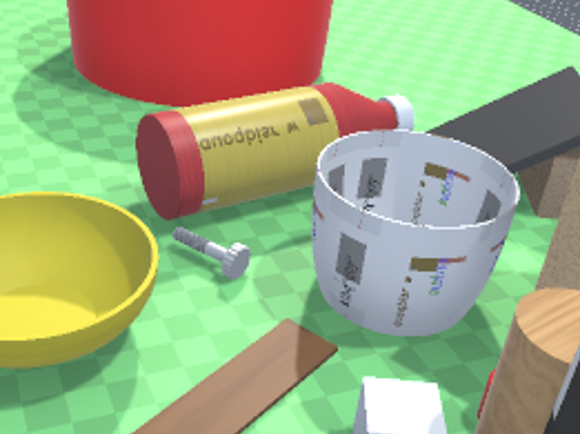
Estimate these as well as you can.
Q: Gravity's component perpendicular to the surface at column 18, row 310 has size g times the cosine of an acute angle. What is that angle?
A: 0 degrees
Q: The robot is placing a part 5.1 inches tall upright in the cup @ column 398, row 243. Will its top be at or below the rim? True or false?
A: false
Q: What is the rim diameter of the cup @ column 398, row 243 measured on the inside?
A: 3.8 inches
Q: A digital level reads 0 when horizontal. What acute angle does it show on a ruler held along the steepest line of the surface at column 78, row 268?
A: 35 degrees
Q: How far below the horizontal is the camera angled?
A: 32 degrees
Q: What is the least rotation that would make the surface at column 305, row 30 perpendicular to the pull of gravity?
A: 88 degrees
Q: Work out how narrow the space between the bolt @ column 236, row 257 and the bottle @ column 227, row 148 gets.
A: 0.4 inches
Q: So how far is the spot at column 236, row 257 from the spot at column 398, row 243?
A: 3.7 inches
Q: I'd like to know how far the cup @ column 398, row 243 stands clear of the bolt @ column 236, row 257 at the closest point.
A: 1.3 inches
